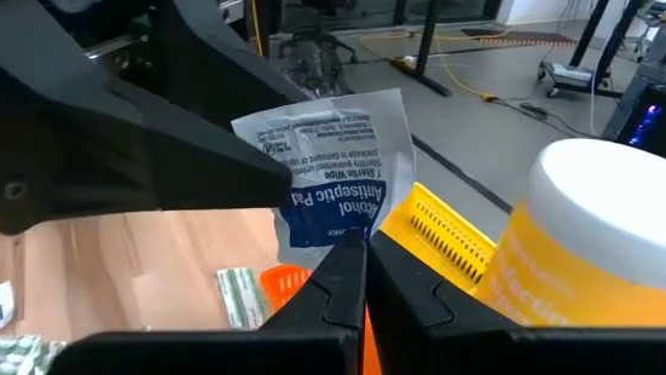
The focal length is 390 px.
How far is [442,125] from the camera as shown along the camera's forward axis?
2.76m

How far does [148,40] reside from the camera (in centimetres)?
13.1

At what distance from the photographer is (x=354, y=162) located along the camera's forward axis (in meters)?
0.10

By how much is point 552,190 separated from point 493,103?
3241 mm

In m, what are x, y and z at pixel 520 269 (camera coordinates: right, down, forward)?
(0.115, 0.050, 0.243)

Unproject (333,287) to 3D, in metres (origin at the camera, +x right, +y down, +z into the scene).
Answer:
(0.000, 0.018, 0.072)

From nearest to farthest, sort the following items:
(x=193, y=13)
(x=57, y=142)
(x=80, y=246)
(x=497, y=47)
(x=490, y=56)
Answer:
(x=57, y=142), (x=193, y=13), (x=80, y=246), (x=490, y=56), (x=497, y=47)

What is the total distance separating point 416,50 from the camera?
4030mm

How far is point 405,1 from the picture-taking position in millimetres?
4488

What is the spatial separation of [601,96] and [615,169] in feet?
13.36

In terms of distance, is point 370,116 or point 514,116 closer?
point 370,116

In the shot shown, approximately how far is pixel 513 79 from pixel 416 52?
97.1cm

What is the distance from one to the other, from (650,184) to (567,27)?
5.68 metres

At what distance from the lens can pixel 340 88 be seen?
2.21 metres

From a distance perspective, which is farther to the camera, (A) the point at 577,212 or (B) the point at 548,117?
(B) the point at 548,117

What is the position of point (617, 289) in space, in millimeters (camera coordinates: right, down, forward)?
(148, 53, 206)

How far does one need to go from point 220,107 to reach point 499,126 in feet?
9.89

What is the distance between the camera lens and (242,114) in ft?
0.41

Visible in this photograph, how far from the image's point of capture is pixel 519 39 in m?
4.84

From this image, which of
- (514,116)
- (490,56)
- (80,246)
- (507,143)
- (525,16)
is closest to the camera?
(80,246)

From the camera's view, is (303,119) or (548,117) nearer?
(303,119)

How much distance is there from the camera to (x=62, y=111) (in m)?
0.09

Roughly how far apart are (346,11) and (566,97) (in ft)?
7.62
